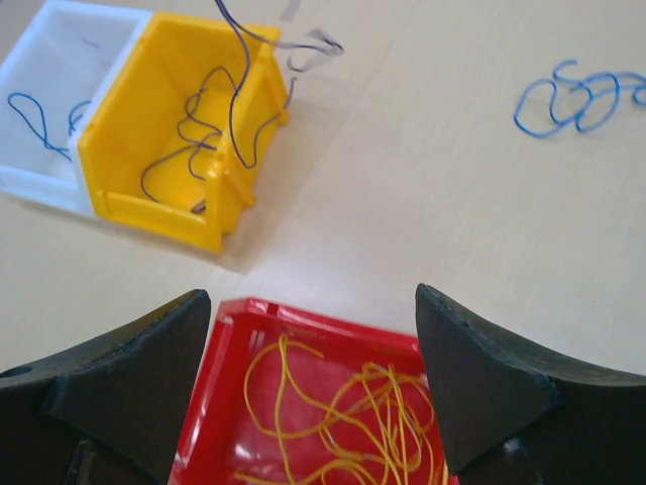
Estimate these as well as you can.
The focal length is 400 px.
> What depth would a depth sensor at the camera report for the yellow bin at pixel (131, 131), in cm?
33.5 cm
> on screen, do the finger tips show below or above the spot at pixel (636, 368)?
above
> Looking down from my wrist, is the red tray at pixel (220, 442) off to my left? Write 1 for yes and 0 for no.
1
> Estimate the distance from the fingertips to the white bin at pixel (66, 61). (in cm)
38.2 cm
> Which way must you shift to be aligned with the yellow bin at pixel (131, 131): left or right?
left
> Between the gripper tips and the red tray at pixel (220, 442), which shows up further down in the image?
the red tray at pixel (220, 442)
